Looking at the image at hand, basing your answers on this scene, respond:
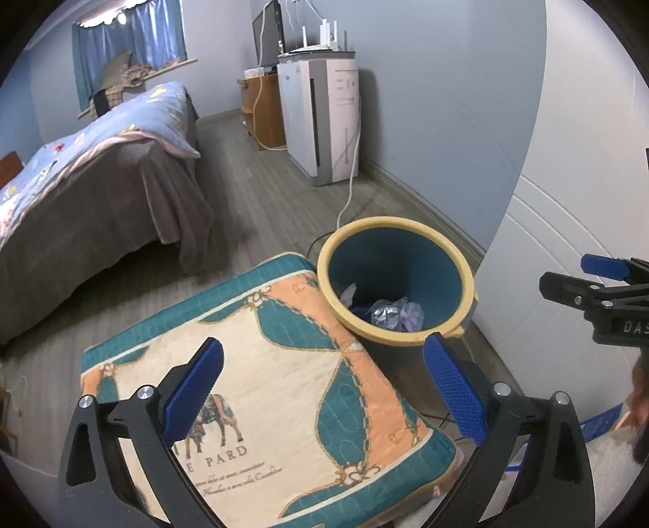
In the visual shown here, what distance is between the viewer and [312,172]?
1.046 m

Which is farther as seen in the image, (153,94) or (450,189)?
(153,94)

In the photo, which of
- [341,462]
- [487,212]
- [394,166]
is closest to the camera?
[341,462]

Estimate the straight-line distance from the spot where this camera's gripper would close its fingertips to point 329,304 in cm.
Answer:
21.7

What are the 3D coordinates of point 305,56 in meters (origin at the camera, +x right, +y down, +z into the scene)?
(-0.072, -0.772, 0.667)

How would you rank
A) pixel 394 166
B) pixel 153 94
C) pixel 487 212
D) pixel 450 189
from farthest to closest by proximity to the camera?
pixel 153 94, pixel 394 166, pixel 450 189, pixel 487 212

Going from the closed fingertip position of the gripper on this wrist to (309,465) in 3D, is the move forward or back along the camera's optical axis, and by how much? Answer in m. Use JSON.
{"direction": "forward", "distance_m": 0.096}

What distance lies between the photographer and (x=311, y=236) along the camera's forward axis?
85.2 centimetres

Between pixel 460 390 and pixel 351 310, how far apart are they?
1.671 feet

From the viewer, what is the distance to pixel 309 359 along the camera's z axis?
0.320 metres

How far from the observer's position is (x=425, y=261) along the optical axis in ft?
1.572

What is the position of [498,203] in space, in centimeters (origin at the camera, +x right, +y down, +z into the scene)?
(48.4, -18.1, 55.8)

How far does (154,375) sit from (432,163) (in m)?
0.937

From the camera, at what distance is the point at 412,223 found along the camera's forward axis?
458 mm

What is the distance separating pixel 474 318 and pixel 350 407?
479 millimetres

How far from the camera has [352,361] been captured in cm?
31.1

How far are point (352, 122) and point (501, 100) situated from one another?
0.643 m

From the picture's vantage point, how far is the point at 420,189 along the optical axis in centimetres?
85.6

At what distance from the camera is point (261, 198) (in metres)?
1.049

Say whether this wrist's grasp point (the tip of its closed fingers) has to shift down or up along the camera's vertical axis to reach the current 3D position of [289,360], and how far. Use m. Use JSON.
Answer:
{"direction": "down", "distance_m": 0.091}

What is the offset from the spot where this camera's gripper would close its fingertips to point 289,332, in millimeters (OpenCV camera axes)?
(-51, 57, 221)

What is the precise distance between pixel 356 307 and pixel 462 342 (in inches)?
11.73

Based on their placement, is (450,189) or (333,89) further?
(333,89)

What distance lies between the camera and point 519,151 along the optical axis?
426 mm

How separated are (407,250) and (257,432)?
423mm

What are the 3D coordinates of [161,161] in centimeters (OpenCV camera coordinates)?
(-46.8, -30.5, 55.3)
